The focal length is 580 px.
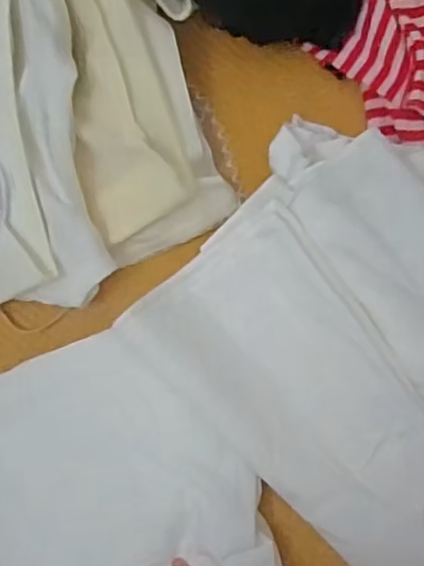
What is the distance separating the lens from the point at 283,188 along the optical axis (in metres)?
0.523

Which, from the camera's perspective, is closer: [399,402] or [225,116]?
[399,402]

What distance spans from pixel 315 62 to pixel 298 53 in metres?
0.018

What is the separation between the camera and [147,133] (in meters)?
0.542

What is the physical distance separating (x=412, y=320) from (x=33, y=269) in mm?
334

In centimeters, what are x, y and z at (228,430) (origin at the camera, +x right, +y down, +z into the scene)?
(1.7, 14.0, 53.5)

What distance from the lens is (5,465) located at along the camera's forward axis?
1.881ft

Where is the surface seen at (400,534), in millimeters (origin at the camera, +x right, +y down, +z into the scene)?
(181, 243, 512)

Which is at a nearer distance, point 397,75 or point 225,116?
point 397,75

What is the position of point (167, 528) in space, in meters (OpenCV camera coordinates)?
(-0.042, 0.243, 0.558)

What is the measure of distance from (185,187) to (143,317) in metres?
0.124

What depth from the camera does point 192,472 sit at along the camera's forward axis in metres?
0.542

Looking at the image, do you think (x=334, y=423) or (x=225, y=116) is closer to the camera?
(x=334, y=423)

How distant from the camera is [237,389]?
1.754ft

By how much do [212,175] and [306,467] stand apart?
0.286m

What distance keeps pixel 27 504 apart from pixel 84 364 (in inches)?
5.88

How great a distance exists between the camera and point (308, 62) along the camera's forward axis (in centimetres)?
56.3

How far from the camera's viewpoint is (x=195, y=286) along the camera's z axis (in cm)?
54.3

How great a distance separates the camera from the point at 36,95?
21.00 inches

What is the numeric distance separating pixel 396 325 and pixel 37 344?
35.0 centimetres

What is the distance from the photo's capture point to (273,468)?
1.731 ft
